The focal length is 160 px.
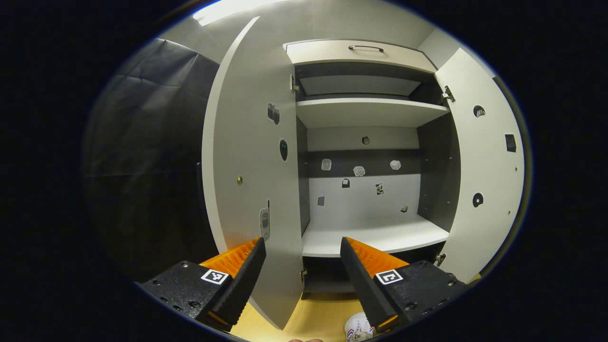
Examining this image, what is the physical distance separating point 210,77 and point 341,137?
0.774 metres

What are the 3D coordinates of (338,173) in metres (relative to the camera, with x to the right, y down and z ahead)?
(0.132, 0.008, 0.578)

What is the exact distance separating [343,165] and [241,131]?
47.7 centimetres

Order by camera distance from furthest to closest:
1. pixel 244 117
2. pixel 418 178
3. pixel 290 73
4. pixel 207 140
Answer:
pixel 418 178
pixel 290 73
pixel 244 117
pixel 207 140

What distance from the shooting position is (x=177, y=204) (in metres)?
0.443

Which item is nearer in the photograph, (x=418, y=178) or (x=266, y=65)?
(x=266, y=65)

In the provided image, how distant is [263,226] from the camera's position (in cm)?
18.5

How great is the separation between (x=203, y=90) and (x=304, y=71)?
1.722ft

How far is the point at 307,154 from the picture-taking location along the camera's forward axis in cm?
58.3

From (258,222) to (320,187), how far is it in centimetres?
43.8

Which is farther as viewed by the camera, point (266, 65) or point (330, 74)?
point (330, 74)

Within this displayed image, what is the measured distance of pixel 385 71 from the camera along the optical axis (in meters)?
0.357

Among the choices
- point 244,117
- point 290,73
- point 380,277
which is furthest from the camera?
point 290,73

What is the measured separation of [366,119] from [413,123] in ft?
0.696

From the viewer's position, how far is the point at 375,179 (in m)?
0.558

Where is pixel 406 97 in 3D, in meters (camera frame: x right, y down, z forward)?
(0.488, -0.402, 0.518)

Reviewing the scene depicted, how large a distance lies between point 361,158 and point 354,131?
0.408ft

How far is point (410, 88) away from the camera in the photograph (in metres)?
0.430

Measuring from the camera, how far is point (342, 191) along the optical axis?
0.582m

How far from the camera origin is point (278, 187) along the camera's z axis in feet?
0.784

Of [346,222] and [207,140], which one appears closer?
[207,140]

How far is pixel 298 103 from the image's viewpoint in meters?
0.385

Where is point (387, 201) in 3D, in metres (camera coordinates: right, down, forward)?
(0.348, 0.141, 0.555)
